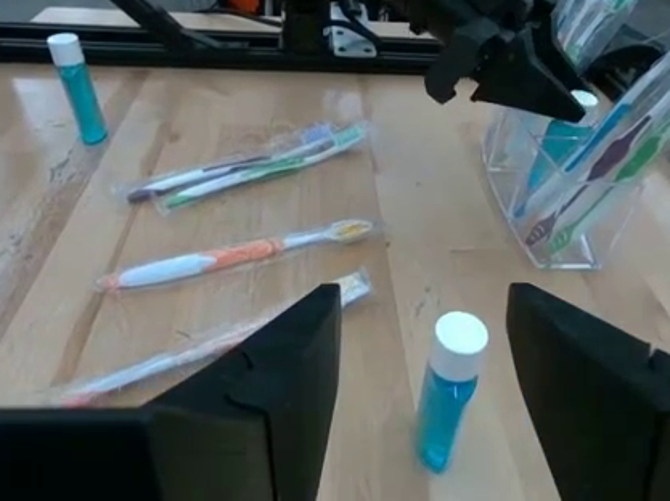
**Question:** Which direction, left or right, is a sideways-moving arm going if it passes over the small blue bottle seen at (61, 42) before the white-capped blue bottle seen at (461, 333)?
**Answer:** right

**Question:** Suppose the gripper picks items starting from the bottom of the frame and working up. Which of the white-capped blue bottle seen at (461, 333) or the small blue bottle seen at (61, 42) does it pick first?
**Answer:** the white-capped blue bottle

**Question:** A tight bounding box around the white-capped blue bottle seen at (461, 333) must grow to also include the small blue bottle seen at (61, 42). Which side edge has to be pushed outward, the left or right one?
**Answer:** left

**Question:** Subtracting the camera distance of the white-capped blue bottle seen at (461, 333) from that of the small blue bottle seen at (61, 42), is the result positive or negative?
**Answer:** positive

